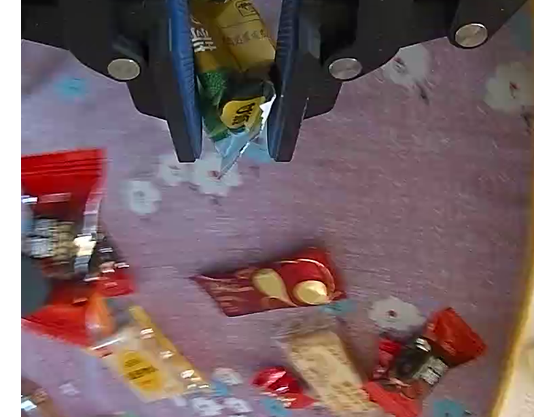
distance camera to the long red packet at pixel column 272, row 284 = 20 centimetres
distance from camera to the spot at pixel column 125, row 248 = 25 centimetres
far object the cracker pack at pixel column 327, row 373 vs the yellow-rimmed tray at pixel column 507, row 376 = the cracker pack
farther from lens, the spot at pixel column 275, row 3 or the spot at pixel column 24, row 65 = the spot at pixel column 24, row 65
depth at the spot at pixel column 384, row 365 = 20 centimetres
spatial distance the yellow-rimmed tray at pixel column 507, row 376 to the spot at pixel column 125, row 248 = 22 centimetres
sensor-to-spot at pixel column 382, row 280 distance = 19 centimetres
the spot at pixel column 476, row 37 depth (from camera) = 7 centimetres
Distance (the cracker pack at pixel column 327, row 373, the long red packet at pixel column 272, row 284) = 7 centimetres
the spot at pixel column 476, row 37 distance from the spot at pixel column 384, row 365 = 17 centimetres
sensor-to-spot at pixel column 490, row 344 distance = 18 centimetres
